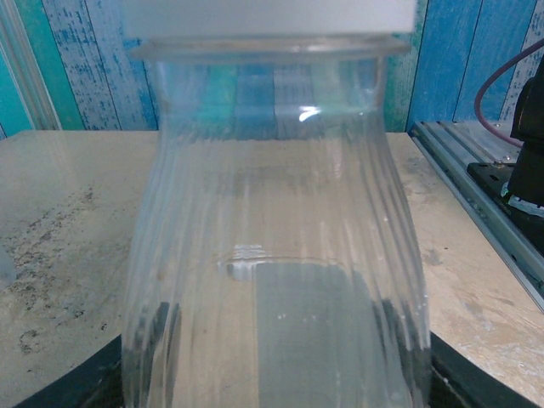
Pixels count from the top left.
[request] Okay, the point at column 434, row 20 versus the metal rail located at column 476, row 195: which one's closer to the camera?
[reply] The metal rail located at column 476, row 195.
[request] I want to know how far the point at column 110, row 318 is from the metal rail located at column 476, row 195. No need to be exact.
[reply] 39 cm.
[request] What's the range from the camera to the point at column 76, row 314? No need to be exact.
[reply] 24 cm.
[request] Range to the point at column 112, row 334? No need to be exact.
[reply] 23 cm.
